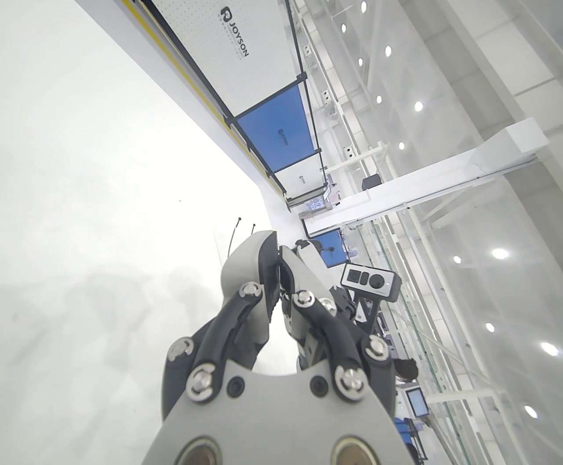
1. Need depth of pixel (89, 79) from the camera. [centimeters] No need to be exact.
21 centimeters.
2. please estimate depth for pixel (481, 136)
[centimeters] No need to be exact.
260 centimeters.
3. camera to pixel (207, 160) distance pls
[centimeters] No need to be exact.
41 centimeters.
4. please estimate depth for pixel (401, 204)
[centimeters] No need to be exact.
310 centimeters.
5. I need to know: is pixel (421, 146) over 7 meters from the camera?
No.
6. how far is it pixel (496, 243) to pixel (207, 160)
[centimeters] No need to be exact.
423 centimeters.
